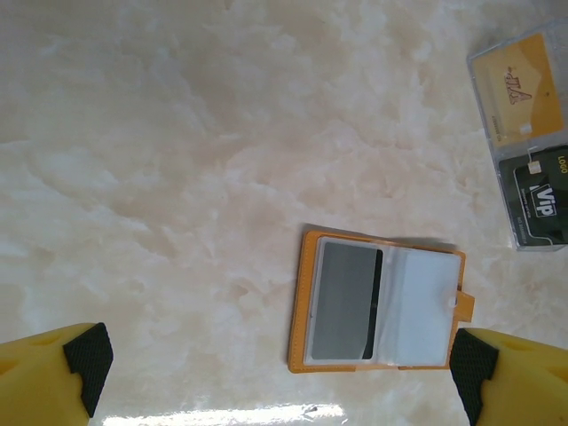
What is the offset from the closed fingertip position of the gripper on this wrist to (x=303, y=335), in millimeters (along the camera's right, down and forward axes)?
(17, 53, 160)

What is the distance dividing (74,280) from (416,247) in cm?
25.8

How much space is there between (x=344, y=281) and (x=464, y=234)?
0.460 feet

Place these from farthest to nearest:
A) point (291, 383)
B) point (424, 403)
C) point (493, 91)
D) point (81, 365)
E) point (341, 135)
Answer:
point (493, 91) → point (424, 403) → point (341, 135) → point (291, 383) → point (81, 365)

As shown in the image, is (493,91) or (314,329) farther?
(493,91)

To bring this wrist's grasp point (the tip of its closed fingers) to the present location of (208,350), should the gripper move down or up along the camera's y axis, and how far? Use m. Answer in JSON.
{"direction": "down", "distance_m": 0.056}

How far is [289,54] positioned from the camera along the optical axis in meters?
0.263

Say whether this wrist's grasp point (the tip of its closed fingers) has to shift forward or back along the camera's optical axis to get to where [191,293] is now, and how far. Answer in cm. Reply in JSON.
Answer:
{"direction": "forward", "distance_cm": 13.9}

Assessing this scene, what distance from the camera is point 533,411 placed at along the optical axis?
0.216ft

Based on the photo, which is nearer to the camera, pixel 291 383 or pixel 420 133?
pixel 291 383

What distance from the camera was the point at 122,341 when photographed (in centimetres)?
21.6

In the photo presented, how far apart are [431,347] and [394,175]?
0.148 meters

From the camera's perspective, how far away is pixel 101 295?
0.700 ft

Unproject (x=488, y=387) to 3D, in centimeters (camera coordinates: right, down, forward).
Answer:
(4.8, 3.9, 7.9)

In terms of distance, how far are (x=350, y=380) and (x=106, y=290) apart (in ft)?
0.632

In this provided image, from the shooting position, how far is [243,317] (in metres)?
0.245

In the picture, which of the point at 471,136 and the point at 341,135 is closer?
the point at 341,135

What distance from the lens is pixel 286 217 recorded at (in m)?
0.259

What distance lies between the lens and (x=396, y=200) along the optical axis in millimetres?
295

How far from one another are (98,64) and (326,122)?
0.531 ft

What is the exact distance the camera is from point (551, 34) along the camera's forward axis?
29.2 centimetres

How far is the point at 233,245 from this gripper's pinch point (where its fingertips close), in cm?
15.4

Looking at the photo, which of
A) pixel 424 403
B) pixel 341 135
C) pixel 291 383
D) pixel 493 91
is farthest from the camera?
pixel 493 91

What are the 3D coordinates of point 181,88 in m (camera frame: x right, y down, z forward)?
(-0.065, -0.086, 0.234)

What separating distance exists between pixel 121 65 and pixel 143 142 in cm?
5.1

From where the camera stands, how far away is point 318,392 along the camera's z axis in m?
0.264

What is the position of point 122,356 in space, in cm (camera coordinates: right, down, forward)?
(-9.7, 8.8, 21.6)
